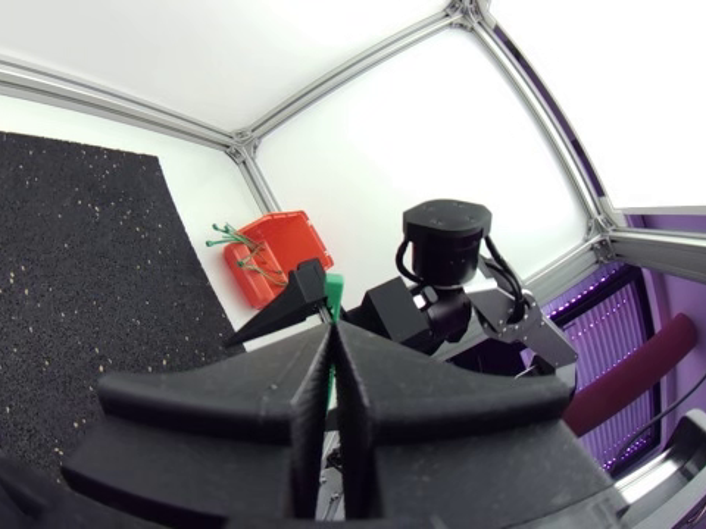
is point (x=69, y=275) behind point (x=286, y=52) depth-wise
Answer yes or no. no
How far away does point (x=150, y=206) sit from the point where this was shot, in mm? roughly 441 mm
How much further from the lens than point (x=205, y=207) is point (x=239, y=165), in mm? roughly 239 mm
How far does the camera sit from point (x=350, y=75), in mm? roughly 768 mm
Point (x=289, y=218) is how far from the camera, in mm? roughly 674 mm
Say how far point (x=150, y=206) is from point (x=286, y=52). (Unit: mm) roughly 444 mm
